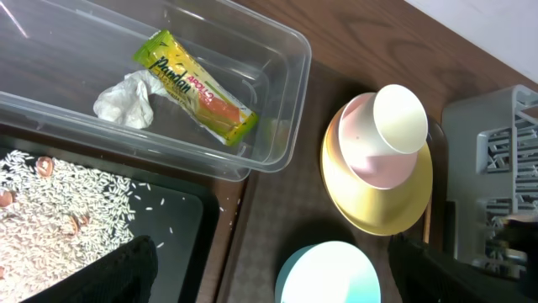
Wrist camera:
**Question:** Suppose a caption reads 'the green-and-yellow wrapper appears on the right side of the white tissue'. Is the caption in error?
(1) no
(2) yes
**Answer:** 1

**Question:** If a bug swapped left and right in a detector, which object would it wrongly call the left one, the green-and-yellow wrapper or the white tissue?
(1) the white tissue
(2) the green-and-yellow wrapper
**Answer:** 2

**Question:** If the photo were mistakenly rotated 180 degrees and then flipped left-to-right, which side of centre would the rice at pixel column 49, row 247 be on, left or right?
(1) left
(2) right
**Answer:** 1

